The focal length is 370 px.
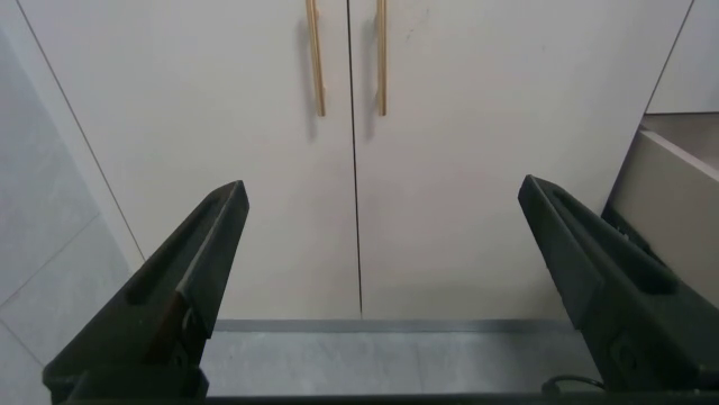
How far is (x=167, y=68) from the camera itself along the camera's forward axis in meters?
0.491

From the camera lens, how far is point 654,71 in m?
0.483

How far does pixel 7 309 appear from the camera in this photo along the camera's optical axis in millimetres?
486

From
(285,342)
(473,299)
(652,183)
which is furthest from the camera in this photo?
(285,342)

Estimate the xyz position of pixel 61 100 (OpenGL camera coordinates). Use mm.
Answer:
(-431, 152, -522)

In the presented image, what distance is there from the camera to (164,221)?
63.5 cm

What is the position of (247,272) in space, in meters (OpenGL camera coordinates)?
(-0.216, -0.128, -0.703)

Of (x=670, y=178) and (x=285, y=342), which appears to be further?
(x=285, y=342)

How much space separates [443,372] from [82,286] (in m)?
0.706

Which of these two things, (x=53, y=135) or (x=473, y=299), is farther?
(x=473, y=299)

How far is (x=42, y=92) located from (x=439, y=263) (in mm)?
682

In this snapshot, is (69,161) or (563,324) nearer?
(69,161)

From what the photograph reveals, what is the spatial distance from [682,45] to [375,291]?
1.963 ft

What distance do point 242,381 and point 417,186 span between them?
573 mm

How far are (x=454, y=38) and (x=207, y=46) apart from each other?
1.050 feet

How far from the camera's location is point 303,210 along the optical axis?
2.036ft

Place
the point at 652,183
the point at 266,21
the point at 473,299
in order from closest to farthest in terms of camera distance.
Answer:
the point at 266,21 < the point at 652,183 < the point at 473,299

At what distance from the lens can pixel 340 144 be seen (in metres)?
0.551

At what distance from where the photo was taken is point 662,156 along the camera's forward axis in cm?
51.1

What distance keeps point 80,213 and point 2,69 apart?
0.223 m

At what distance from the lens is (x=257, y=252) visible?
26.54 inches

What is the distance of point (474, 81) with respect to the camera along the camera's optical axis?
0.495 m

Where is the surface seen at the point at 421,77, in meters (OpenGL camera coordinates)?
(0.084, 0.174, -0.492)
